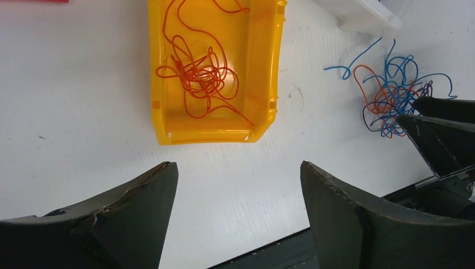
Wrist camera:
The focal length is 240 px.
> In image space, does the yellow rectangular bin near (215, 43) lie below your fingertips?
No.
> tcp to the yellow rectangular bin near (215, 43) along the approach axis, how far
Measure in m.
Approximately 0.185 meters.
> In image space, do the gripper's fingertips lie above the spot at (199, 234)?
Yes.
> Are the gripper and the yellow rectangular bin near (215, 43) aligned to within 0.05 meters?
Yes.
